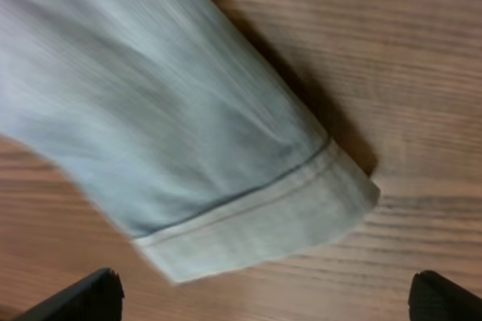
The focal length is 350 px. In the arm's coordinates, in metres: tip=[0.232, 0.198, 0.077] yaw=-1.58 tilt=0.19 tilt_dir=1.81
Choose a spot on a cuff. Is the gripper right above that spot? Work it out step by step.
Cuff: pixel (295, 215)
Spot straight below the gripper: (292, 177)
Gap right in the image ≈ 0.002 m
Gap up in the image ≈ -0.018 m
Image right, in the arm's axes = (cos(yaw), sin(yaw)) = (cos(-1.58), sin(-1.58)) = (-0.009, -1.000)
Image up, in the arm's axes = (-sin(yaw), cos(yaw)) = (1.000, -0.009)
Move = gap right × image right + gap up × image up = 0.002 × (-0.009, -1.000) + (-0.018) × (1.000, -0.009) = (-0.018, -0.002) m
New position = tip + move = (0.232, 0.198) + (-0.018, -0.002) = (0.214, 0.196) m
Length of the move = √((-0.018)² + (-0.002)²) = 0.018 m
Lined up (within 0.02 m)? 0.018 < 0.02, so yes
